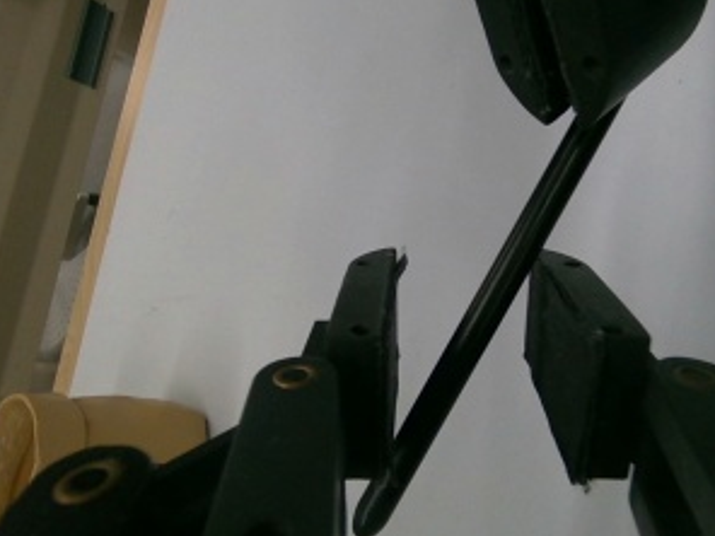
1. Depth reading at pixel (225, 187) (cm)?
31.0 cm.
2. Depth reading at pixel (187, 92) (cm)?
37.0 cm.
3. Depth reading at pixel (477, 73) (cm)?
19.9 cm.
